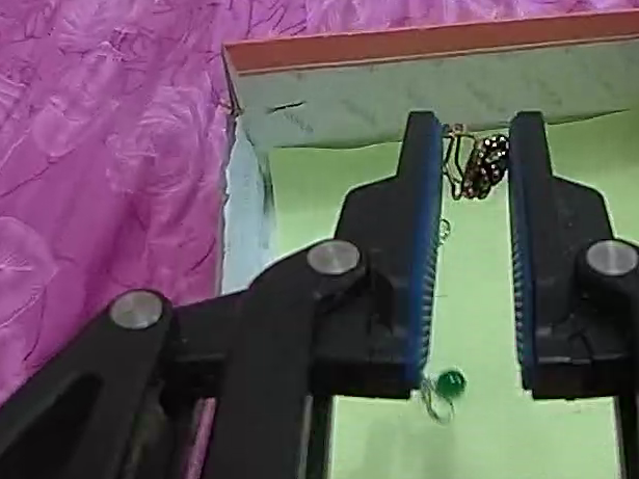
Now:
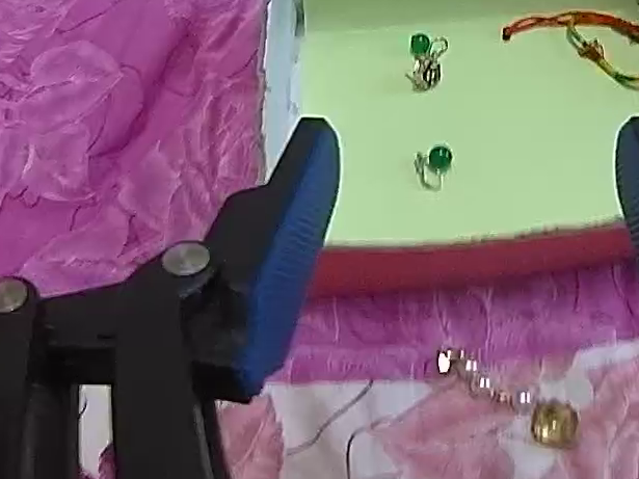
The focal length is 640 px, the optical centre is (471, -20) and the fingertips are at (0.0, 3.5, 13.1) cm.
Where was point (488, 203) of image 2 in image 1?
[512, 434]
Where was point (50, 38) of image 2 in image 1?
out of view
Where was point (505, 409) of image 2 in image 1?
out of view
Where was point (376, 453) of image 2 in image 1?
out of view
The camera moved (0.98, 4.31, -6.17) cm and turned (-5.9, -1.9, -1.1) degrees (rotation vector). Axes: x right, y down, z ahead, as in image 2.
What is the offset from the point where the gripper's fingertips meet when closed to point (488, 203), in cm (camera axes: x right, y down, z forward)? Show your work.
In image 1: (512, 434)
Lens distortion: too large to triangulate
Depth by eye: about 25.4 cm
Right of the camera: about 0.7 cm
Down from the camera: about 9.2 cm
Offset = (right, down, depth) - fingertips = (0.7, 9.2, 25.4) - (0.0, 3.5, 13.1) = (0.7, 5.7, 12.3) cm
Between the fingers? no
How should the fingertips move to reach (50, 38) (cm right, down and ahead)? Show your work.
In image 1: out of view, so can't triangulate
Depth by eye: about 28.3 cm
Right of the camera: about -22.2 cm
Down from the camera: about 3.1 cm
Offset = (right, down, depth) - fingertips = (-22.2, 3.1, 28.3) - (0.0, 3.5, 13.1) = (-22.2, -0.4, 15.2) cm
Between the fingers? no
